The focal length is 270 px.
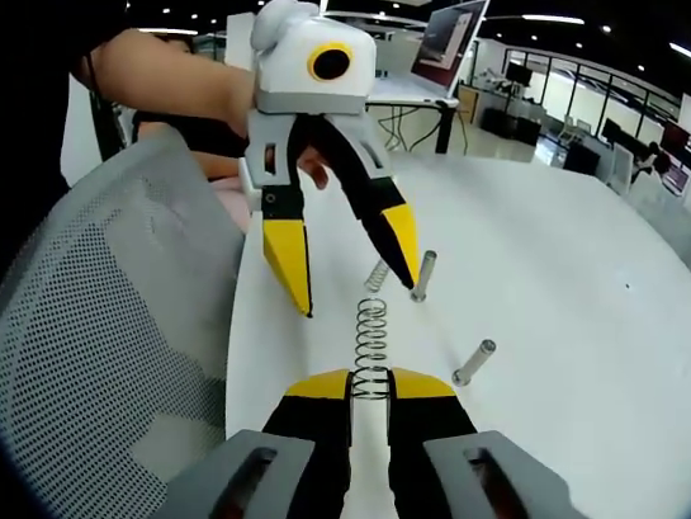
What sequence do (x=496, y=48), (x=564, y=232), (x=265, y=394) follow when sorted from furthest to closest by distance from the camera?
(x=496, y=48) → (x=564, y=232) → (x=265, y=394)

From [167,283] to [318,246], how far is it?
0.595ft

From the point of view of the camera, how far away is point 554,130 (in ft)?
11.649

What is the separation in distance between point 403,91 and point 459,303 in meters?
0.438

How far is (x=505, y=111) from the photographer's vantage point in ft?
11.875

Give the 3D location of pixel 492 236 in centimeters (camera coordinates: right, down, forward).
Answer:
(21.6, -3.3, 35.3)

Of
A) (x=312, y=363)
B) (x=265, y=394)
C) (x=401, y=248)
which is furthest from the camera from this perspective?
(x=312, y=363)

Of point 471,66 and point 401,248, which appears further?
point 471,66

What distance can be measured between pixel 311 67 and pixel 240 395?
0.768 ft

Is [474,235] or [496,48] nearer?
[474,235]

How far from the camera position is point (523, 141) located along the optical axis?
3.750m

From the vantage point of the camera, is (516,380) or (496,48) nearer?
(516,380)

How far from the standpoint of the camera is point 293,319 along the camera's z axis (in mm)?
246

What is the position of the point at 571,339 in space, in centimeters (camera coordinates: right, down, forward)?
(25.4, 9.4, 21.5)

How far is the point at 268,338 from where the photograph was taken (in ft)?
0.754

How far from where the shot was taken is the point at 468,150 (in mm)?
2974

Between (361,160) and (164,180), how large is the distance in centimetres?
20.4

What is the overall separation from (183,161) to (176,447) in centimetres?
27.7

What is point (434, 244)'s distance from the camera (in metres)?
0.336

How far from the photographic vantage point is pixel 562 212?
43.7cm

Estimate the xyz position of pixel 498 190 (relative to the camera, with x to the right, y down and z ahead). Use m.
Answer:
(0.314, -0.141, 0.476)

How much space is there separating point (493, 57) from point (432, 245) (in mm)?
5957

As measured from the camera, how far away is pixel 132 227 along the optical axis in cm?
17.6
